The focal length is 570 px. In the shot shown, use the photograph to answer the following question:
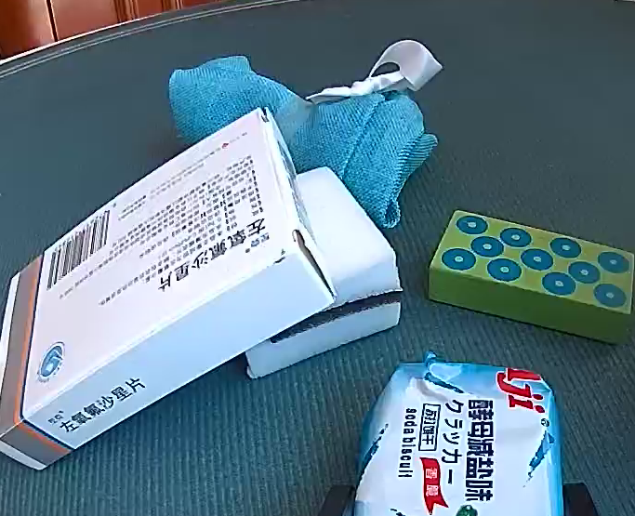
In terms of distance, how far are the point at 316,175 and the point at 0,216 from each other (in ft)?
0.551

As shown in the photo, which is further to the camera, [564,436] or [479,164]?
[479,164]

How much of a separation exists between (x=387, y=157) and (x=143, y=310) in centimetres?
9.3

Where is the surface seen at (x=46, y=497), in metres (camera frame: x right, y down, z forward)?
(-0.079, 0.060, 0.136)

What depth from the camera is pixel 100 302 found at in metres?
0.137

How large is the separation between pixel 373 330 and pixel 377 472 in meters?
0.058

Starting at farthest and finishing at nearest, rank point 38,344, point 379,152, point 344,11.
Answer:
point 344,11, point 379,152, point 38,344

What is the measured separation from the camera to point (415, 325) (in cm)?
16.5

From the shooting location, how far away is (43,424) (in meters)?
0.130

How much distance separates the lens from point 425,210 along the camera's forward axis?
0.207m

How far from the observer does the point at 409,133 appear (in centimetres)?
18.8

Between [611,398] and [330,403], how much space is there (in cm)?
7.7

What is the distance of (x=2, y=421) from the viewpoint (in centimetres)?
13.2

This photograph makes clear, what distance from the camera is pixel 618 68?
0.309m

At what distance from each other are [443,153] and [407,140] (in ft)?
0.185

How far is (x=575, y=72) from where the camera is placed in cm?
30.0

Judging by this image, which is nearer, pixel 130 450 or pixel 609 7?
pixel 130 450

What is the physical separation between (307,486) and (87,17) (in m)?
0.986

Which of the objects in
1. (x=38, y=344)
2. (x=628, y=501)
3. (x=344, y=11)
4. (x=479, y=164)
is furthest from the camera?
(x=344, y=11)

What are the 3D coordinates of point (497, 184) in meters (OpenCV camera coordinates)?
(0.070, -0.030, 0.217)

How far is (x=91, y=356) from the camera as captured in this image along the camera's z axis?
0.126 m

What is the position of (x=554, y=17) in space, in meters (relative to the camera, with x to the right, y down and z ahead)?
(0.166, -0.190, 0.382)
